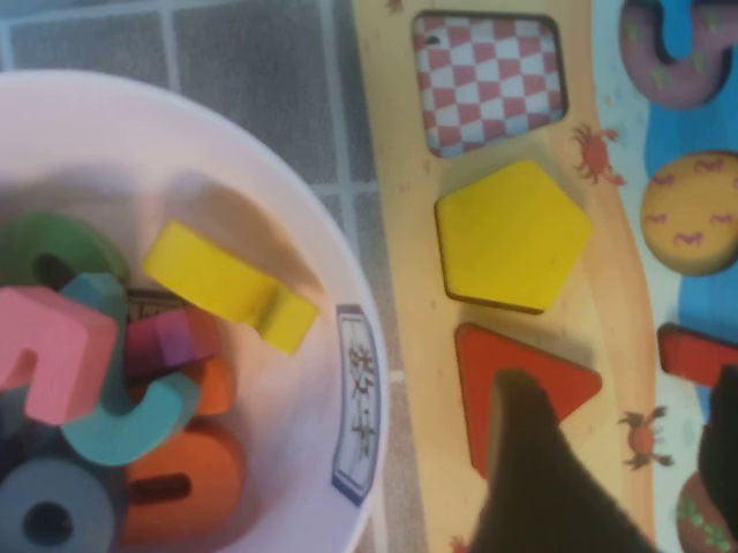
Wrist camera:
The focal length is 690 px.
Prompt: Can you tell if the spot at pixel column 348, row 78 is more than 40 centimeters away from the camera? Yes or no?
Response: no

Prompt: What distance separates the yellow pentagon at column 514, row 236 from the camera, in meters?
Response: roughly 0.165 meters

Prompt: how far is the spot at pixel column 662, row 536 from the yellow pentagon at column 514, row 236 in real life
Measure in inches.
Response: roughly 3.3 inches

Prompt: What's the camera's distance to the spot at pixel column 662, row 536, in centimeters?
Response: roughly 17.5 centimeters

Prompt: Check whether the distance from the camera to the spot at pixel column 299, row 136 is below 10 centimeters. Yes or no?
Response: no

